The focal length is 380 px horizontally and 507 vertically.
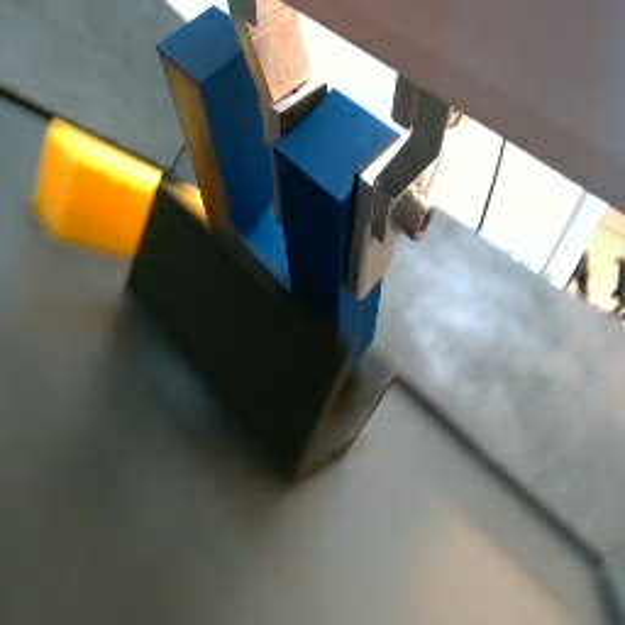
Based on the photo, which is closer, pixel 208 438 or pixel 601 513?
pixel 208 438

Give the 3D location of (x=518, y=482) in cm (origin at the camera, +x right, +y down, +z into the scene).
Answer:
(17.4, 10.2, 30.9)

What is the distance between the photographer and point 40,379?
0.382ft

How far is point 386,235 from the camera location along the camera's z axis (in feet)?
0.382

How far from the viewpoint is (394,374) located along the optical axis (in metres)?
0.209

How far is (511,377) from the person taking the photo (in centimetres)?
35.6

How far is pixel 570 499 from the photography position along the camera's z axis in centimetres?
30.1

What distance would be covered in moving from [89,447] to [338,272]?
86 millimetres

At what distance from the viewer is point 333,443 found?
0.177m

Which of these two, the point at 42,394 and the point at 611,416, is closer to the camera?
the point at 42,394

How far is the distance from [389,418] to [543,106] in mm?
229

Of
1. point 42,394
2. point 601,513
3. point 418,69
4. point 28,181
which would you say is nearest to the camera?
point 418,69

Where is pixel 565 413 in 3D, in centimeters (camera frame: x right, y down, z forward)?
(23.1, 6.6, 33.6)

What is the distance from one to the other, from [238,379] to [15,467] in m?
0.080

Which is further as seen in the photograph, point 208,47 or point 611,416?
point 611,416

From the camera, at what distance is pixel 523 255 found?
483mm

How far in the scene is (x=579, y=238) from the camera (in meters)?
0.454

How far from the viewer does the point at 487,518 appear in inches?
9.11

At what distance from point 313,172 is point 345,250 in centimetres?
2.2

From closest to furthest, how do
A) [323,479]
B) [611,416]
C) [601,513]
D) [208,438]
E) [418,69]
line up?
[418,69]
[208,438]
[323,479]
[601,513]
[611,416]

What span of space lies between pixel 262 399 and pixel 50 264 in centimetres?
10.9

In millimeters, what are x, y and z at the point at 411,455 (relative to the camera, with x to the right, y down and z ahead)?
(68, 67, 243)

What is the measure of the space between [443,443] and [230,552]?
9.28 inches
